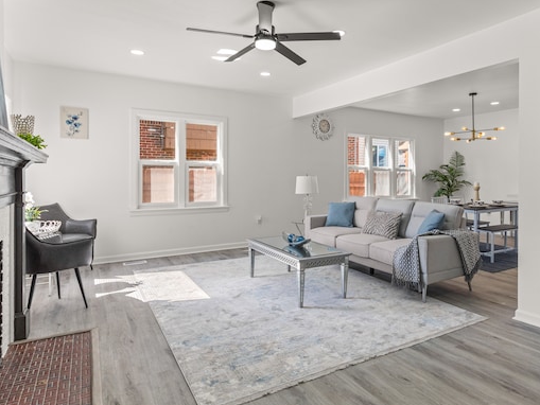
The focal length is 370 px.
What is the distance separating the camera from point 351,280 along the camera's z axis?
167 inches

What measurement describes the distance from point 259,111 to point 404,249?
388 centimetres

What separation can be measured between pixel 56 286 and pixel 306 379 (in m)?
3.18

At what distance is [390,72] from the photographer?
4.63m

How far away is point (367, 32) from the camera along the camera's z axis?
12.2ft

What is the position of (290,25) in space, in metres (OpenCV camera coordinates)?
(0.20, -1.73, 3.62)

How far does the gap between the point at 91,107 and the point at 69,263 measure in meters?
2.75

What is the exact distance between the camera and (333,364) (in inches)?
92.4

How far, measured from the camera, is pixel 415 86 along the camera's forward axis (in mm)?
4280

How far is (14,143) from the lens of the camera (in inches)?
74.3

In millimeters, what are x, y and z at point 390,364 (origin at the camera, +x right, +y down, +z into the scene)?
(790, 1054, 2352)

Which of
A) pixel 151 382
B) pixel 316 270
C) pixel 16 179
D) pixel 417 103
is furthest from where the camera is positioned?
pixel 417 103

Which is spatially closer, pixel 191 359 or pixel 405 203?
pixel 191 359

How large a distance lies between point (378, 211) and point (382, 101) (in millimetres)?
2886

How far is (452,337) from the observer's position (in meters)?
2.72

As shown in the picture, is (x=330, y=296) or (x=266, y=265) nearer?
(x=330, y=296)

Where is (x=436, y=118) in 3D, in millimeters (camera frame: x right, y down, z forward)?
(4016, -2029, 8697)

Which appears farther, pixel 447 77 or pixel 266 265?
pixel 266 265

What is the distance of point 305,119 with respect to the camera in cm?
699

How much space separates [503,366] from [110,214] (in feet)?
16.4

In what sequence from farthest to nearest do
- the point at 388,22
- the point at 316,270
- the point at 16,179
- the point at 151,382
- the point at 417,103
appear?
the point at 417,103
the point at 316,270
the point at 388,22
the point at 16,179
the point at 151,382

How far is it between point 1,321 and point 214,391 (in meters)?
1.52

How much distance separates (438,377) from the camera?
217 cm
